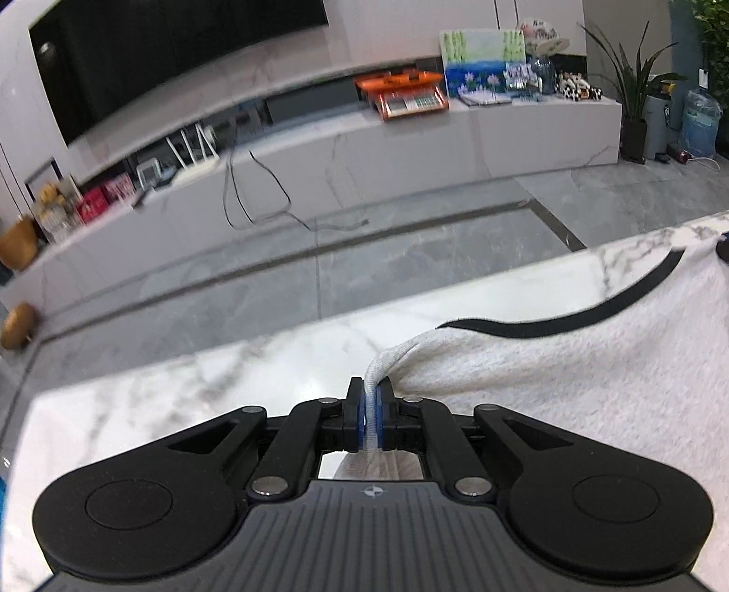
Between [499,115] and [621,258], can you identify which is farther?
[499,115]

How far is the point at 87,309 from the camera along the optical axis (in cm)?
125.7

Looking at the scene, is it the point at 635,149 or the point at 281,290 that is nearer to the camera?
the point at 281,290

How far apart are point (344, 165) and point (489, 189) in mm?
538

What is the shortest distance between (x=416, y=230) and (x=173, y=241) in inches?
37.49

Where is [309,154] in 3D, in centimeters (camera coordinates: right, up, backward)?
(-18.9, 48.8, -111.6)

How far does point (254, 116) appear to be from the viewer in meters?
1.211

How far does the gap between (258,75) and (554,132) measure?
3.889ft

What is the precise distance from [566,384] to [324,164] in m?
1.132

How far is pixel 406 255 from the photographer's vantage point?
1.000 metres

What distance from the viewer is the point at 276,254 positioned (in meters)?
1.152

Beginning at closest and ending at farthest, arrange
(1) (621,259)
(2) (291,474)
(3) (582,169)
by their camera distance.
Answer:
(2) (291,474) < (1) (621,259) < (3) (582,169)

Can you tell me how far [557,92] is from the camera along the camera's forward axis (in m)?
1.128

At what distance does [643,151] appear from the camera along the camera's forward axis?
1.195m

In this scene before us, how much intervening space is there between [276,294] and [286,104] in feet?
2.646

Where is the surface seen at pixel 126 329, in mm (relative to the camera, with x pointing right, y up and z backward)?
(-882, -119, -1057)

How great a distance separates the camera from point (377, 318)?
0.280m

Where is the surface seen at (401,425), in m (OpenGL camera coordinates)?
(0.011, -0.039, -0.100)

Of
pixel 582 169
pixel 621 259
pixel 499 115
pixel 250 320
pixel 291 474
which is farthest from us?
pixel 582 169

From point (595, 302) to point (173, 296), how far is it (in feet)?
4.132

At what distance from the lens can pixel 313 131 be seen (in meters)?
1.163

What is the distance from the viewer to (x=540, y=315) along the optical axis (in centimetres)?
24.4

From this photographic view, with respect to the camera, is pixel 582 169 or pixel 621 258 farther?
pixel 582 169
